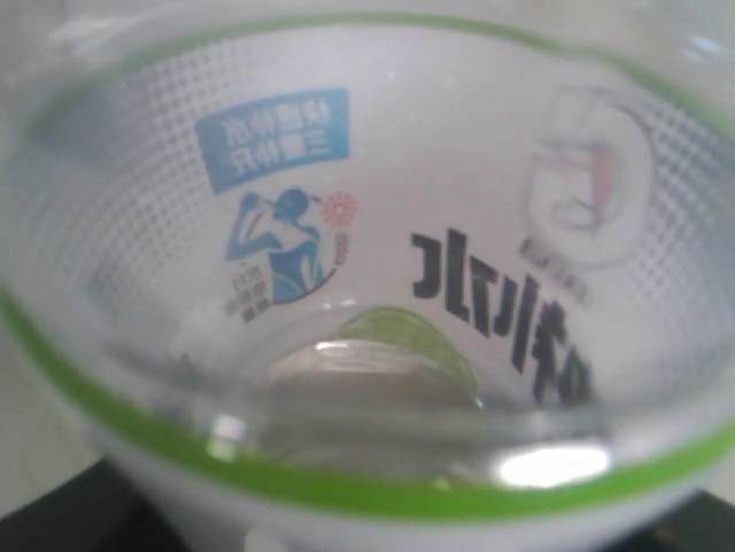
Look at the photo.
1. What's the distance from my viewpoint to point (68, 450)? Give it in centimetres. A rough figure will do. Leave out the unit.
16
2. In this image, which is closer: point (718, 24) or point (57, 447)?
point (57, 447)
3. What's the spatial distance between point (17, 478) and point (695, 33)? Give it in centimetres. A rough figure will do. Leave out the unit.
42
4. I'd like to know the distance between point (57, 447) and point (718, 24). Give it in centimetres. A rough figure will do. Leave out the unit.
43
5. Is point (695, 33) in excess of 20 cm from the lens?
yes
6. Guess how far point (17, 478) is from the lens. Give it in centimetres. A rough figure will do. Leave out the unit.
15
